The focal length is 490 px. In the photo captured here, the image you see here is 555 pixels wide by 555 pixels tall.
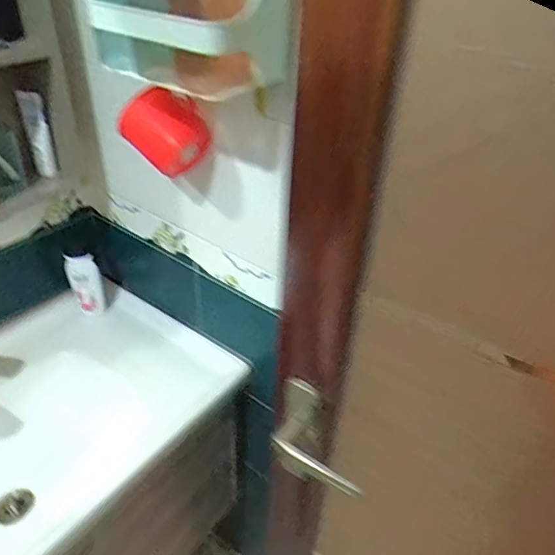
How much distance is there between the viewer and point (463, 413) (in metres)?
0.575

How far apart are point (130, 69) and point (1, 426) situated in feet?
2.287

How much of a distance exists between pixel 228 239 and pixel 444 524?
0.520 meters

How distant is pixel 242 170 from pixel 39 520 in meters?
0.714

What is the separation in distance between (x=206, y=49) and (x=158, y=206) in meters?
0.426

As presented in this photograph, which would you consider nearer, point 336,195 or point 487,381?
point 336,195

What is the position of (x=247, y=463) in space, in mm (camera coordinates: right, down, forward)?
(-67, 419, 1113)

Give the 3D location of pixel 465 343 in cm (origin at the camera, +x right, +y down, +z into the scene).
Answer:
(19.9, 7.0, 52.2)

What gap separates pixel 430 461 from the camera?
62.1 centimetres

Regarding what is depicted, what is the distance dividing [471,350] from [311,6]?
0.369m

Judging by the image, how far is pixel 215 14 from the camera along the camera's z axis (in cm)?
53.5

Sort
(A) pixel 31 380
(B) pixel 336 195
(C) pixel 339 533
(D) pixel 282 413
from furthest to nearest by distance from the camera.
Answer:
(A) pixel 31 380 > (C) pixel 339 533 > (D) pixel 282 413 > (B) pixel 336 195

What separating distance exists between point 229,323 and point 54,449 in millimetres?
405

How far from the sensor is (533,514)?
0.587m

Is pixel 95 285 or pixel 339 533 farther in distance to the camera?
pixel 95 285

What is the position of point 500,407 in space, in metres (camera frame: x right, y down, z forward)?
(0.249, 0.146, 0.550)

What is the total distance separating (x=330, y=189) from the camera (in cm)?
42.5

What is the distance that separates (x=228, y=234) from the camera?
817 mm

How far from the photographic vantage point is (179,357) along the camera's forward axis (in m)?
0.981

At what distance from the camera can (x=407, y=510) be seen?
0.659 metres

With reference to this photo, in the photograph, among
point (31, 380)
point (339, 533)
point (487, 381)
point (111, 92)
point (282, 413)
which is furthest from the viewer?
point (31, 380)

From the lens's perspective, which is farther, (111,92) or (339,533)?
(111,92)

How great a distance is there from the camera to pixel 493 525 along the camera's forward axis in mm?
609
